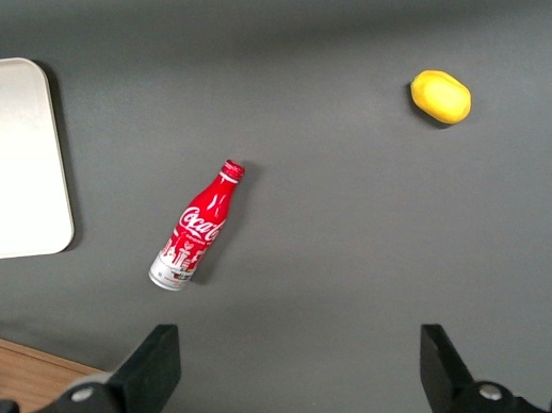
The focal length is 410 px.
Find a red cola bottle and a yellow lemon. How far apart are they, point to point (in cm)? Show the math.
Red cola bottle: pixel (199, 228), depth ≈ 53.2 cm
Yellow lemon: pixel (440, 97), depth ≈ 51.4 cm
Offset in the image plane ≈ 34.9 cm
Depth offset = 53.2 - 51.4 = 1.8 cm
Distance = sqrt(offset in the image plane^2 + depth offset^2) = sqrt(34.9^2 + 1.8^2) = 34.9 cm
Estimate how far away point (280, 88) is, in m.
0.553
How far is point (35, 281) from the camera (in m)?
0.592
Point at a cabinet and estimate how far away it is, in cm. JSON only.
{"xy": [19, 382], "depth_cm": 53.5}
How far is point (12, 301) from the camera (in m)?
0.596
